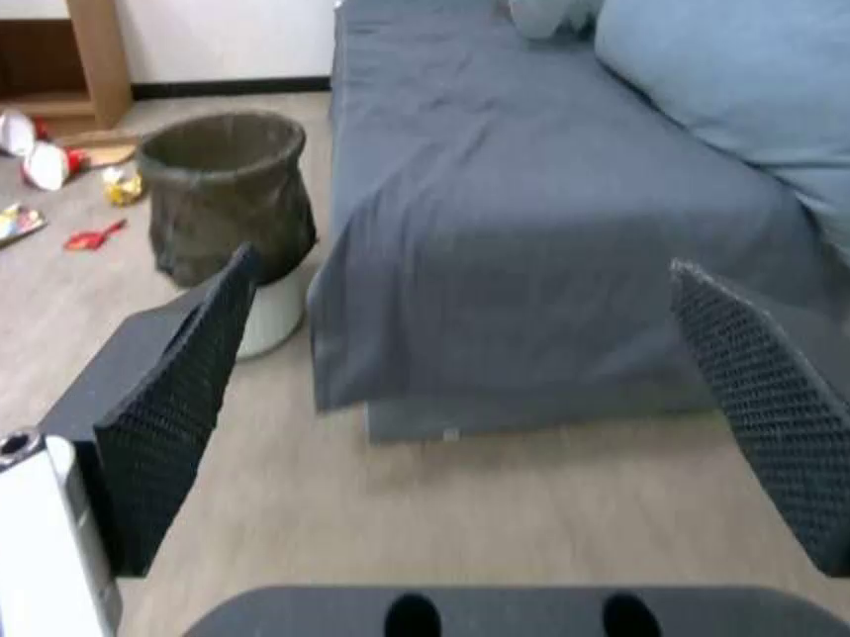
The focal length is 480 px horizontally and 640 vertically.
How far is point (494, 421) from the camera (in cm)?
68.7
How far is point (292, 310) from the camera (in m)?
0.830
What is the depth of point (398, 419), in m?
0.667
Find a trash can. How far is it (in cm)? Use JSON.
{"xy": [229, 211], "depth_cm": 68.6}
